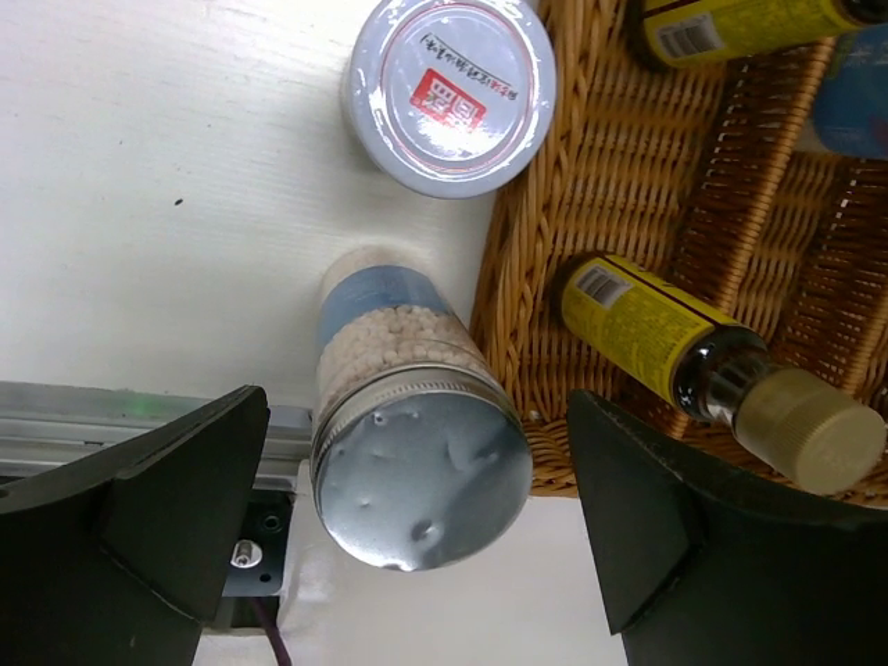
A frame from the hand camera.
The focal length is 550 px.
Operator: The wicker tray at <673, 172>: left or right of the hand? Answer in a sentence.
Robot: The wicker tray is positioned to the gripper's right.
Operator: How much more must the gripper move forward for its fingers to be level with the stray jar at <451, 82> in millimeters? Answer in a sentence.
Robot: The fingertips would draw level with the stray jar at <451, 82> after a forward move of 72 millimetres.
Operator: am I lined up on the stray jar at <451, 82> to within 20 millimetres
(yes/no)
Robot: No
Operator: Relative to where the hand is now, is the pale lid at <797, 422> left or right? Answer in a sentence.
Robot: The pale lid at <797, 422> is positioned to the gripper's right.
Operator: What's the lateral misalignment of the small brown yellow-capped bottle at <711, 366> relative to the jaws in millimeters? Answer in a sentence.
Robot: Compared with the fingertips, the small brown yellow-capped bottle at <711, 366> sits off to the side by 97 millimetres right.
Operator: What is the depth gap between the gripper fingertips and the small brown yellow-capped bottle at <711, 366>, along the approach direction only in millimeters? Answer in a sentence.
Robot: Looking down the gripper's axis, the fingertips are behind the small brown yellow-capped bottle at <711, 366> by 25 millimetres.
